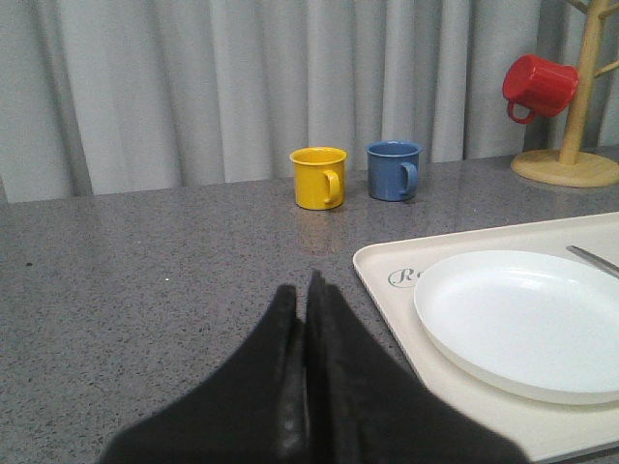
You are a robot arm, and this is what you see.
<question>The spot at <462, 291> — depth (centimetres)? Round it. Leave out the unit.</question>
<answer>44</answer>
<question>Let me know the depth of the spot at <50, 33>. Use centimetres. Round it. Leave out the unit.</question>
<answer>66</answer>
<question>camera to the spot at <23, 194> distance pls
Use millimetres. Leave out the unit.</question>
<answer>708</answer>
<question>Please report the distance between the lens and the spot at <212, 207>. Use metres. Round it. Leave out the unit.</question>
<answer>0.67</answer>
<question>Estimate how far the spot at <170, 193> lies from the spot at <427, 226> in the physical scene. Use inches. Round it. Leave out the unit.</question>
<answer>15</answer>
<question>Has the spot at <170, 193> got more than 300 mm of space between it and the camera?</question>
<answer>Yes.</answer>
